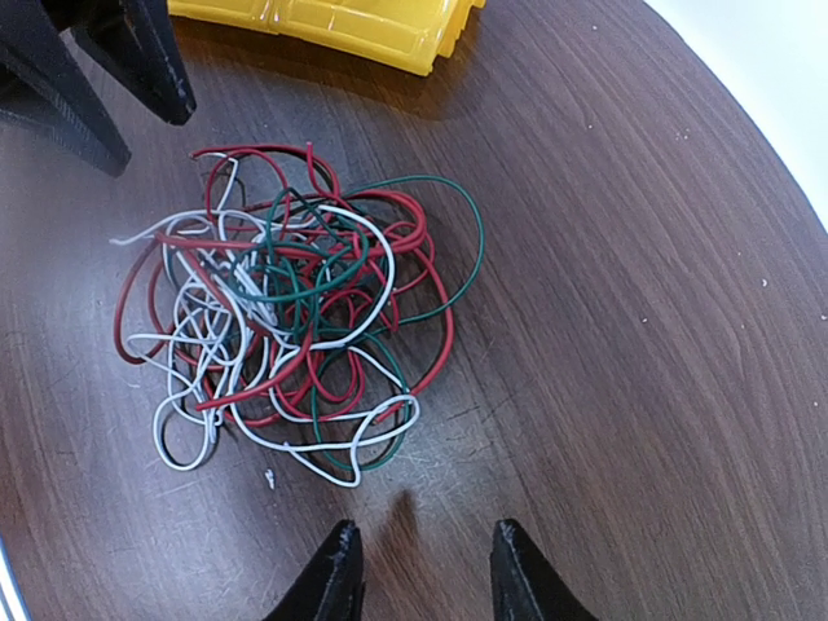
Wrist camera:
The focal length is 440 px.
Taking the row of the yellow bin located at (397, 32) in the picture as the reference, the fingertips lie below it.
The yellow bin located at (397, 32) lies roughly 27 cm from the fingertips.
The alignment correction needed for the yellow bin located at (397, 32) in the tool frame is 2 cm left and 15 cm up.
